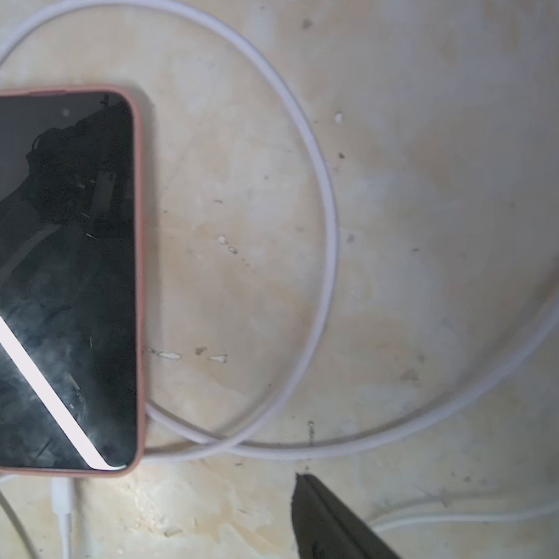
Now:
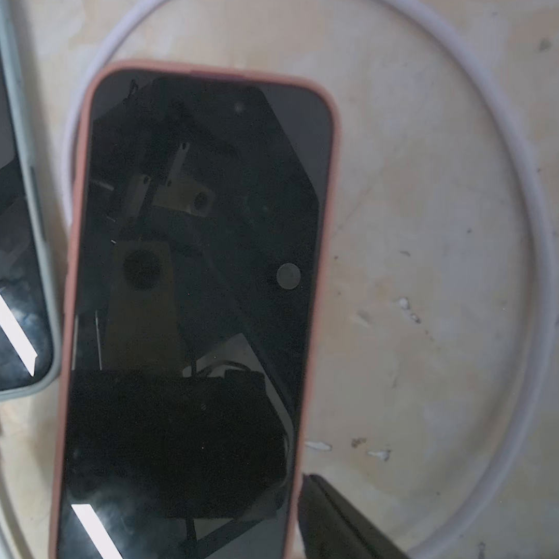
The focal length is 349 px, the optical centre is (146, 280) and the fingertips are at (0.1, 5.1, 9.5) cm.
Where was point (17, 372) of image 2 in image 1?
out of view
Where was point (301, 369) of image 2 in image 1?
[134, 297]
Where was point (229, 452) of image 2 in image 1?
[92, 361]
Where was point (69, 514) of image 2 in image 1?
out of view
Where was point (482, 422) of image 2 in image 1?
[298, 326]
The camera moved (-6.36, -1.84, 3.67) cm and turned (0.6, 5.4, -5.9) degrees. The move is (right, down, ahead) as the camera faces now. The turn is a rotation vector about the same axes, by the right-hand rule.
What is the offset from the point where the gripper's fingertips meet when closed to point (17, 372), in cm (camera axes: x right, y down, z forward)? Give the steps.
Match in image 1: out of view, so can't triangulate
Estimated depth ≈ 10.6 cm
Right of the camera ≈ -3.9 cm
Down from the camera ≈ 2.6 cm
From the fingertips = (right, down, depth) - fingertips = (-3.9, 2.6, 10.6) - (0.1, 5.1, 9.5) = (-4.0, -2.5, 1.1) cm
Would the fingertips close on that exact spot? no
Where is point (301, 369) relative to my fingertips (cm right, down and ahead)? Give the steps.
Match in image 1: (134, 297)
Lens distortion: small
With the camera's turn undone = (134, 297) rotated by (-0.6, -5.4, 5.9) degrees = (99, 298)
Parallax in x = 99 - 301 = -202 px
Pixels from centre = 99 - 146 = -47 px
Depth = (focal length · move right - pixels from centre · move ahead) / parallax = (349 · (-6.36) - (-47) · 3.67) / (-202) = (-2219.64 - (-172.49)) / (-202) = -2047.15 / (-202) = 10.1 cm
Right of the camera ≈ 4.5 cm
Down from the camera ≈ 2.4 cm
From the fingertips = (right, down, depth) - fingertips = (4.5, 2.4, 10.1) - (0.1, 5.1, 9.5) = (4.4, -2.7, 0.6) cm
Would the fingertips close on that exact spot? no
